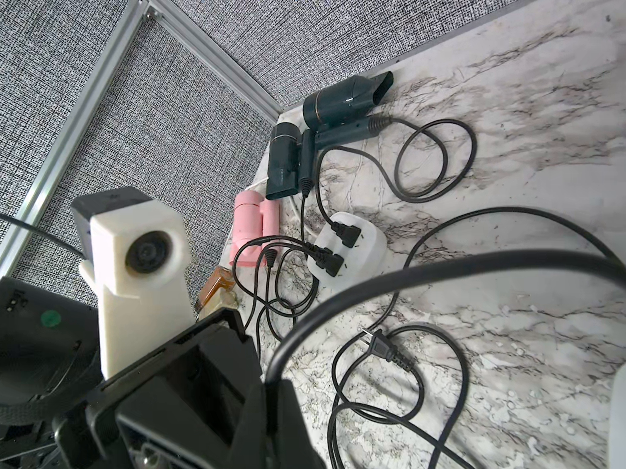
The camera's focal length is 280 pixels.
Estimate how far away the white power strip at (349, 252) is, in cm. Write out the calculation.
Physical span ≈ 9.7 cm
Edges: (329, 287), (368, 221)
Span in the image = √((368 − 329)² + (287 − 221)²) = 77 px
Distance from the camera = focal length × physical span / span in the image = 280 × 9.7 / 77 = 35.3 cm
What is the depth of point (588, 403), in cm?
19.8
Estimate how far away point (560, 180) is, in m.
0.26
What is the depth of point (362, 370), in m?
0.33
